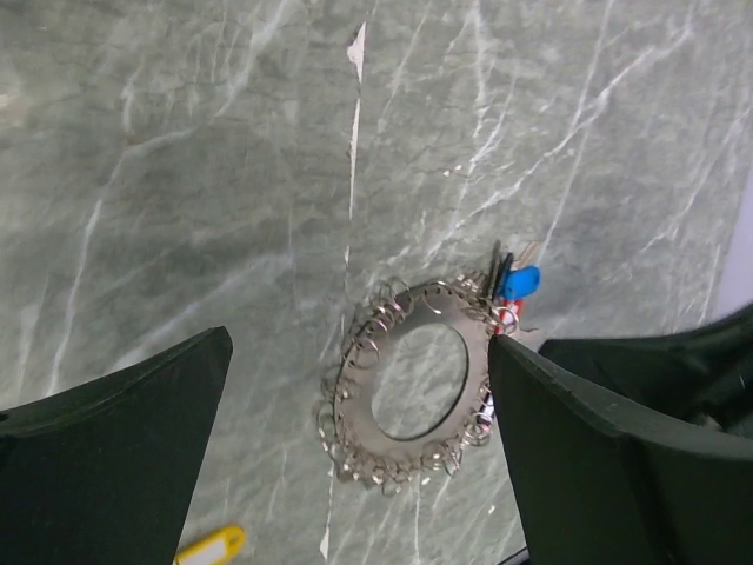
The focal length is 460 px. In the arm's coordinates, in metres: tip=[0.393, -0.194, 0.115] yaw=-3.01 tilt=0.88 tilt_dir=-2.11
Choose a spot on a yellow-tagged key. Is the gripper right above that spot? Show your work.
Yellow-tagged key: pixel (218, 547)
Where the gripper would land: (242, 282)
Error right in the picture ≈ -0.022 m
Error up in the picture ≈ -0.148 m
Picture right, in the arm's axes = (cos(yaw), sin(yaw)) = (cos(-3.01), sin(-3.01)) = (-0.991, -0.131)
Picture up, in the arm's axes = (-sin(yaw), cos(yaw)) = (0.131, -0.991)
Move = error right × picture right + error up × picture up = -0.022 × (-0.991, -0.131) + (-0.148) × (0.131, -0.991) = (0.002, 0.150) m
Target = tip + move = (0.393, -0.194) + (0.002, 0.150) = (0.395, -0.044) m
Length of the move = √(0.002² + 0.150²) = 0.150 m
Lined up (within 0.02 m)? 0.150 ≥ 0.02, so no
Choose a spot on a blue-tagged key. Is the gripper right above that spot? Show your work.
Blue-tagged key: pixel (519, 285)
Where the gripper would land: (242, 282)
Error right in the picture ≈ 0.209 m
Error up in the picture ≈ -0.028 m
Picture right, in the arm's axes = (cos(yaw), sin(yaw)) = (cos(-3.01), sin(-3.01)) = (-0.991, -0.131)
Picture up, in the arm's axes = (-sin(yaw), cos(yaw)) = (0.131, -0.991)
Move = error right × picture right + error up × picture up = 0.209 × (-0.991, -0.131) + (-0.028) × (0.131, -0.991) = (-0.211, 0.000) m
Target = tip + move = (0.393, -0.194) + (-0.211, 0.000) = (0.182, -0.194) m
Length of the move = √((-0.211)² + 0.000²) = 0.211 m
Lined up (within 0.02 m)? 0.211 ≥ 0.02, so no
